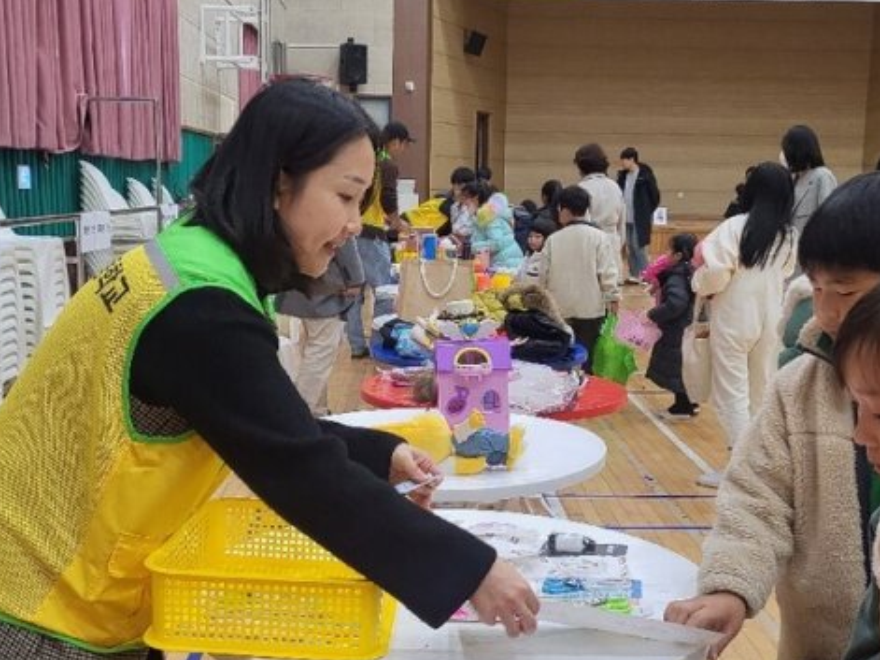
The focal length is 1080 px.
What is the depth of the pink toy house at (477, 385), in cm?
223.6
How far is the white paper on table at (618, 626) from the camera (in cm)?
133.1
